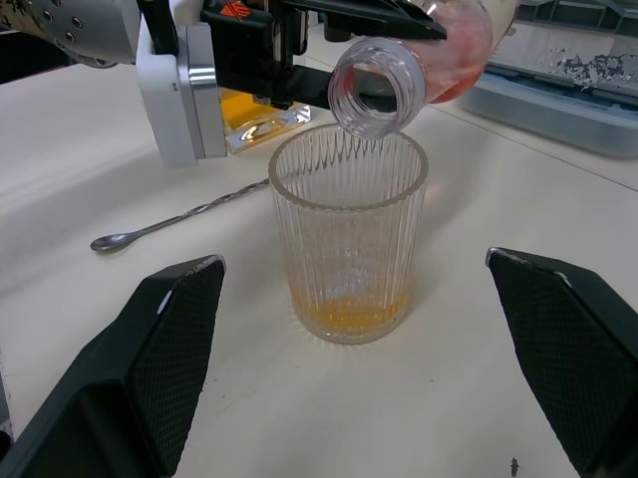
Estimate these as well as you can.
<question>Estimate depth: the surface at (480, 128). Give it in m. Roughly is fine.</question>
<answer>0.37m</answer>
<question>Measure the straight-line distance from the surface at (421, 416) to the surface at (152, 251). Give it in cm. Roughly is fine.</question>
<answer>20cm</answer>
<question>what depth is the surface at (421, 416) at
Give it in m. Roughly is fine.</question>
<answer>0.18m</answer>
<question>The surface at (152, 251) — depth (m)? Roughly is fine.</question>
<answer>0.27m</answer>
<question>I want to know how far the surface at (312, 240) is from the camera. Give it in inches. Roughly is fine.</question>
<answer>6in</answer>
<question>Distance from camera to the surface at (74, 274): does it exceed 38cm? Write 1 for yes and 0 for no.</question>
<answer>0</answer>
